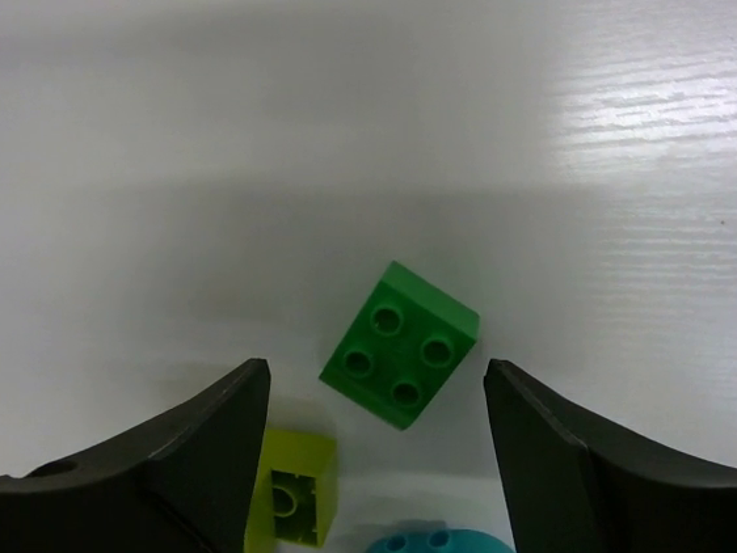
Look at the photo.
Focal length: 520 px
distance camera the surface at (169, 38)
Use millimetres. The surface at (169, 38) sits about 153mm away.
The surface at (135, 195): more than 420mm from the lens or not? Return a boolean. False
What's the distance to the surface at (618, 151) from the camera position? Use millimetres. It's 133mm away.
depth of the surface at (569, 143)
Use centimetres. Roughly 13.5cm.
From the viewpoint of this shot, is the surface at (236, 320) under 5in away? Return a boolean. False
